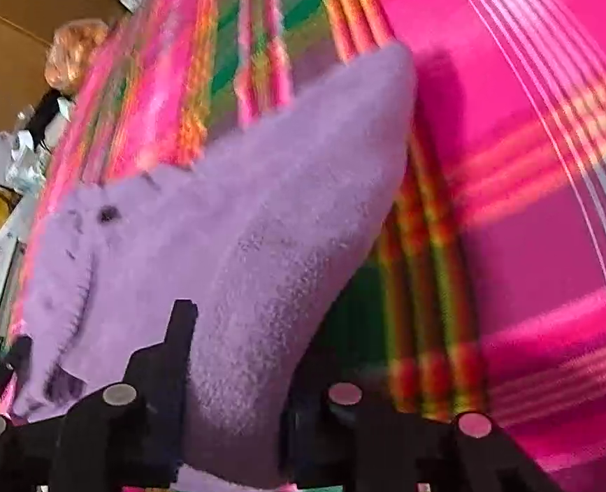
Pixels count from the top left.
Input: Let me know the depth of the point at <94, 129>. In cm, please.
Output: about 46.9 cm
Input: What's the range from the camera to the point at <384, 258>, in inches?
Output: about 5.3 in
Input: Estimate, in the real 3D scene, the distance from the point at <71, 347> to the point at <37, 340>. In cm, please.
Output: about 9.5 cm
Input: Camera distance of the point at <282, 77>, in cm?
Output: about 21.2 cm
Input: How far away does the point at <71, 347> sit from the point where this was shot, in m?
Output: about 0.268 m
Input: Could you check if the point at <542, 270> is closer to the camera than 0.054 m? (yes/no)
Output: no
